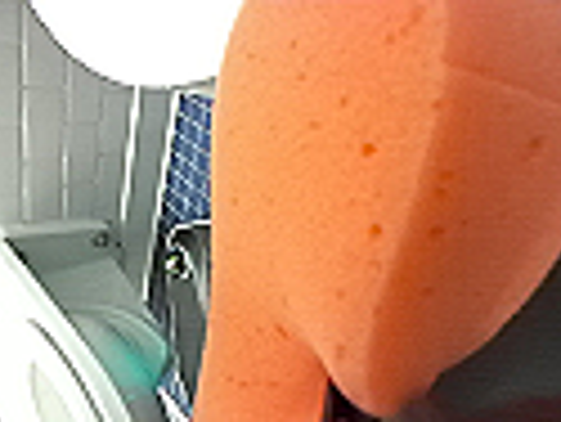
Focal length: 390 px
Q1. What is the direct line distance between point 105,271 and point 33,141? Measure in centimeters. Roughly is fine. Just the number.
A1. 37

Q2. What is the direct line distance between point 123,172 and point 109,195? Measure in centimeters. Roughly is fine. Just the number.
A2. 7

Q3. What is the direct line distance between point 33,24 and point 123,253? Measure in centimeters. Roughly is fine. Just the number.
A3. 66

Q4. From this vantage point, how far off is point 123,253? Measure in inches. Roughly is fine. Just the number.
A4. 48

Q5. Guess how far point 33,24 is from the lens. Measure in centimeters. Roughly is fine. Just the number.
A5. 78

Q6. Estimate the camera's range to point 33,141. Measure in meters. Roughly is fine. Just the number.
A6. 0.89

